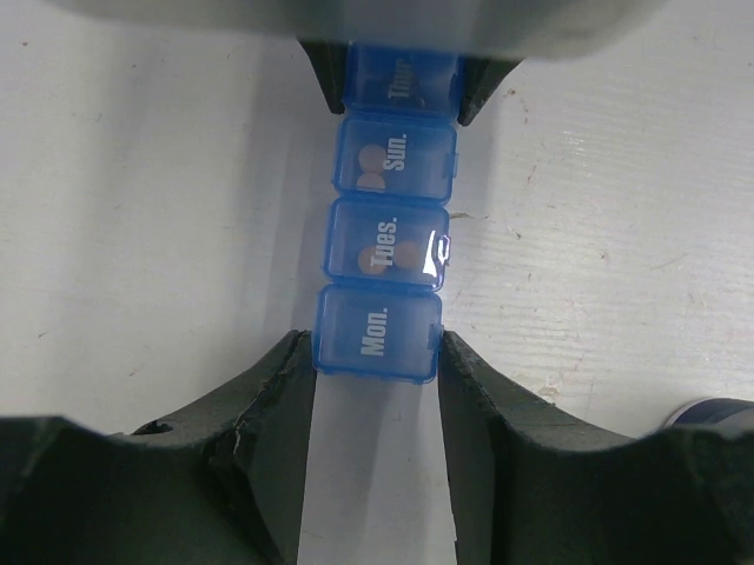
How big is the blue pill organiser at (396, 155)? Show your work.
Physical size ~ 3.8 cm
Edge pixels: (338, 152), (455, 163)
Size in pixels = sqrt((455 - 338)**2 + (163 - 152)**2) = 118 px
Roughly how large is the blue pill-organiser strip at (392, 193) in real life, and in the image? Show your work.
Physical size ~ 10.7 cm
Edge pixels: (372, 374), (409, 50)
Size in pixels = sqrt((409 - 372)**2 + (374 - 50)**2) = 326 px
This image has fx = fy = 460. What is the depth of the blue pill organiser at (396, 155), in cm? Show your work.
Depth = focal length * physical size / size in pixels = 460 * 3.8 / 118 = 14.8 cm
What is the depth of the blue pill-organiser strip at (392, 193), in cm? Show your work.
Depth = focal length * physical size / size in pixels = 460 * 10.7 / 326 = 15.1 cm
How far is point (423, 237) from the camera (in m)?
0.147
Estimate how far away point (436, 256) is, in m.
0.146
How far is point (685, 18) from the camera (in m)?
0.185
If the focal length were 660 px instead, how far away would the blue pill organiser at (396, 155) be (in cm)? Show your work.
Depth = focal length * physical size / size in pixels = 660 * 3.8 / 118 = 21.3 cm
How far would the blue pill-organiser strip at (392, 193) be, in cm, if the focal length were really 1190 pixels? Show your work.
Depth = focal length * physical size / size in pixels = 1190 * 10.7 / 326 = 39.1 cm
